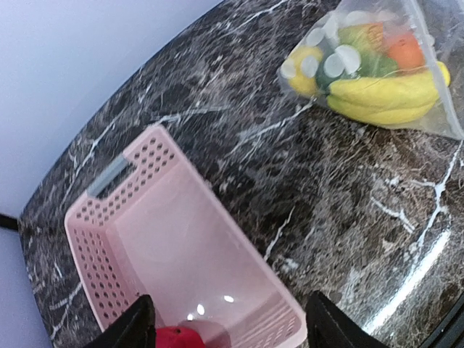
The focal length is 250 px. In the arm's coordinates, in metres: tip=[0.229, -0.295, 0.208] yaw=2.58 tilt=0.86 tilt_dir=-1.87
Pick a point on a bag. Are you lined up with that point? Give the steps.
Bag: pixel (380, 61)
Spot straight below the gripper: (271, 289)
Gap right in the picture ≈ 0.142 m
Gap up in the picture ≈ 0.204 m
Picture right, in the arm's axes = (cos(yaw), sin(yaw)) = (cos(2.58), sin(2.58)) = (-0.846, 0.533)
Picture up, in the arm's axes = (-sin(yaw), cos(yaw)) = (-0.533, -0.846)
Move = gap right × picture right + gap up × picture up = 0.142 × (-0.846, 0.533) + 0.204 × (-0.533, -0.846) = (-0.229, -0.097) m
Target = tip + move = (0.229, -0.295) + (-0.229, -0.097) = (0.000, -0.392) m
Length of the move = √((-0.229)² + (-0.097)²) = 0.249 m
Lined up (within 0.02 m)? 0.249 ≥ 0.02, so no
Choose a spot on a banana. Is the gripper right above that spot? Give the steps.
Banana: pixel (411, 90)
Spot straight below the gripper: (271, 289)
Gap right in the picture ≈ 0.164 m
Gap up in the picture ≈ 0.164 m
Picture right, in the arm's axes = (cos(yaw), sin(yaw)) = (cos(2.58), sin(2.58)) = (-0.846, 0.533)
Picture up, in the arm's axes = (-sin(yaw), cos(yaw)) = (-0.533, -0.846)
Move = gap right × picture right + gap up × picture up = 0.164 × (-0.846, 0.533) + 0.164 × (-0.533, -0.846) = (-0.226, -0.051) m
Target = tip + move = (0.229, -0.295) + (-0.226, -0.051) = (0.003, -0.346) m
Length of the move = √((-0.226)² + (-0.051)²) = 0.232 m
Lined up (within 0.02 m)? 0.232 ≥ 0.02, so no
